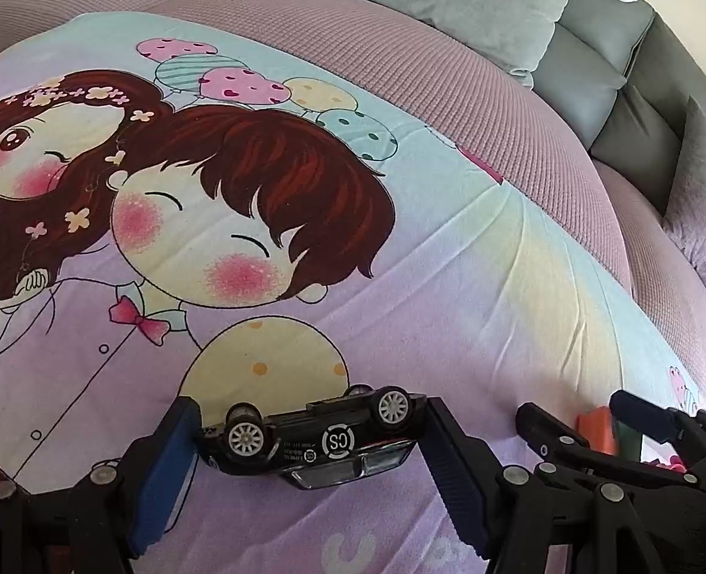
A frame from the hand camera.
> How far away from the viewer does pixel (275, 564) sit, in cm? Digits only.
9.7
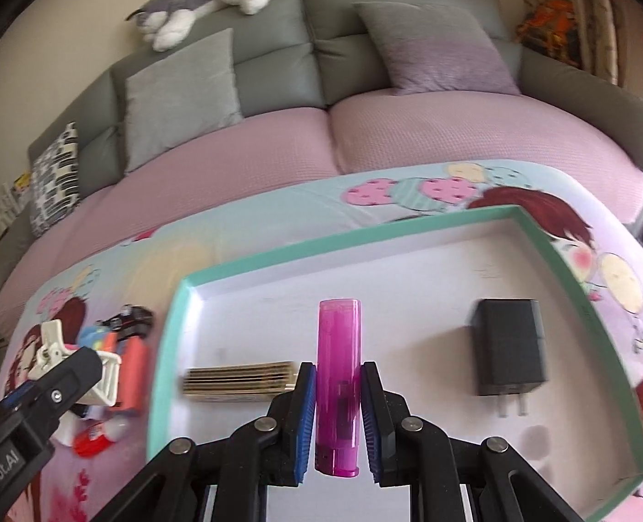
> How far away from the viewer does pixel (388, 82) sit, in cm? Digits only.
71.3
